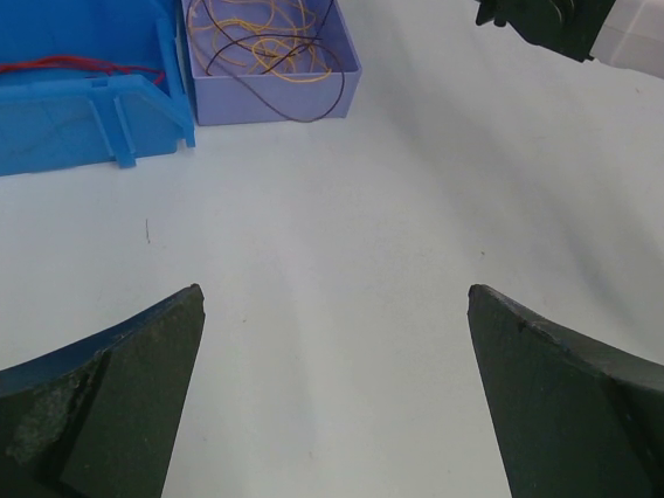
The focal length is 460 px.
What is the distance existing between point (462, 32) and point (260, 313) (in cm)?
49.2

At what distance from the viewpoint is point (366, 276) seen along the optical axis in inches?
17.55

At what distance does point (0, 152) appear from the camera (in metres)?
0.384

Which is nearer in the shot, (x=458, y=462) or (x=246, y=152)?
(x=458, y=462)

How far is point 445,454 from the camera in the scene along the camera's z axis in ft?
1.283

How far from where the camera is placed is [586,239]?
0.518 metres

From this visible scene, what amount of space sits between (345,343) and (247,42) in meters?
0.370

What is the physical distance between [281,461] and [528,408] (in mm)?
306

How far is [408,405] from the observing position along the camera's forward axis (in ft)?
1.320

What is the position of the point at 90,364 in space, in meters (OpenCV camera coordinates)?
(-0.044, 0.021, 0.084)

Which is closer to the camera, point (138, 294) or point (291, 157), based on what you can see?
point (138, 294)

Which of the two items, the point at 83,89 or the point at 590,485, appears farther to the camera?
the point at 83,89

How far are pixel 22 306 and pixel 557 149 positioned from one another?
1.966ft

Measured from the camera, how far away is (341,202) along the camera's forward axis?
0.475m

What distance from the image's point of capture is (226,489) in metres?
0.350

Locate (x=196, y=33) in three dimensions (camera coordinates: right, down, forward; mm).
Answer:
(-158, -252, 527)

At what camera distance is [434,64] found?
1.936 ft
